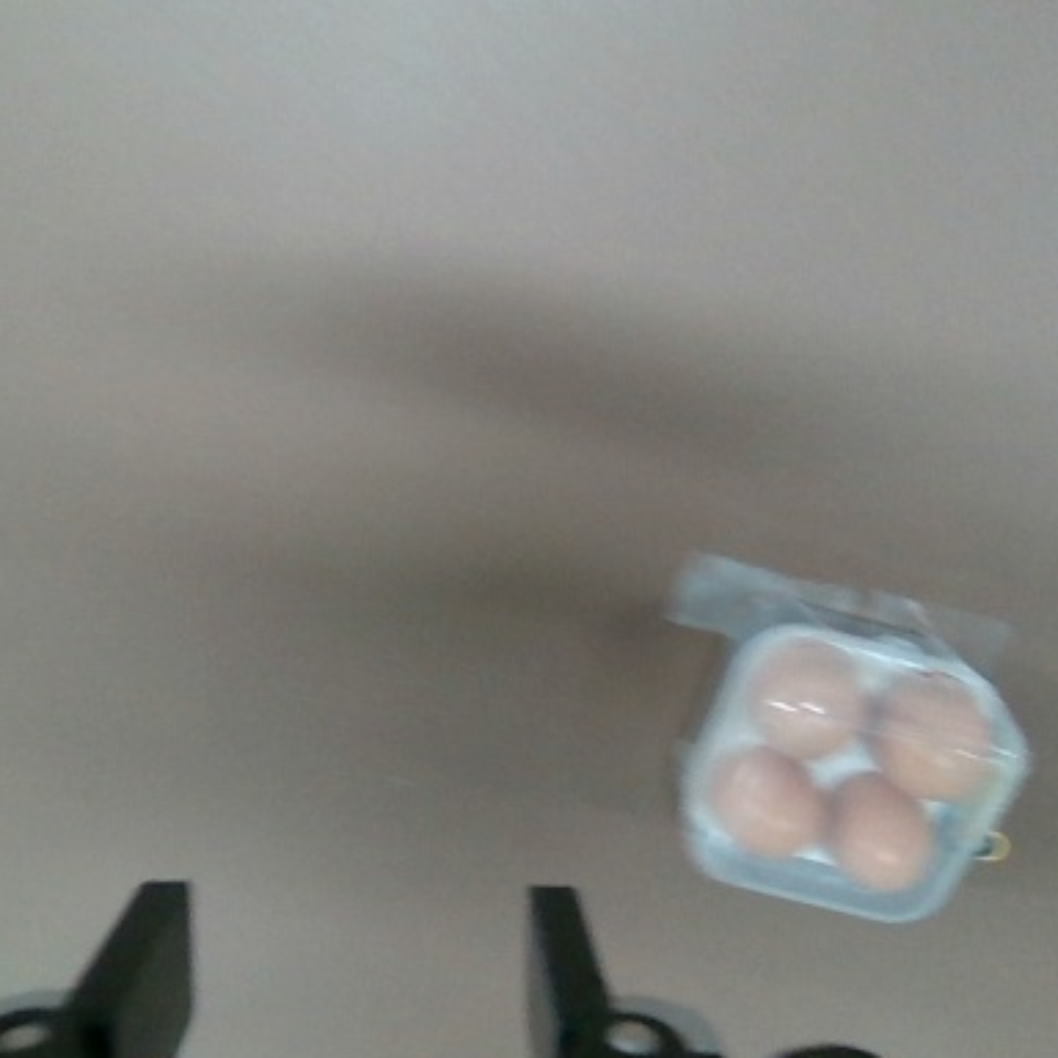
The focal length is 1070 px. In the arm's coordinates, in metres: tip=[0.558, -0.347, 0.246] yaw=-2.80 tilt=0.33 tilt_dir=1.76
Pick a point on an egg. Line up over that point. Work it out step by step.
Egg: pixel (805, 690)
Where the gripper would land: (430, 423)
Gap right in the image: about 0.141 m
Gap up in the image: about -0.093 m
Image right, in the arm's axes = (cos(yaw), sin(yaw)) = (cos(-2.80), sin(-2.80)) = (-0.942, -0.335)
Image up, in the arm's axes = (-sin(yaw), cos(yaw)) = (0.335, -0.942)
Move = gap right * image right + gap up * image up = 0.141 * (-0.942, -0.335) + (-0.093) * (0.335, -0.942) = (-0.164, 0.040) m
New position = tip + move = (0.558, -0.347) + (-0.164, 0.040) = (0.394, -0.307) m
Length of the move = sqrt((-0.164)^2 + 0.040^2) = 0.169 m
Lined up already (within 0.02 m)? 0.169 >= 0.02, so no
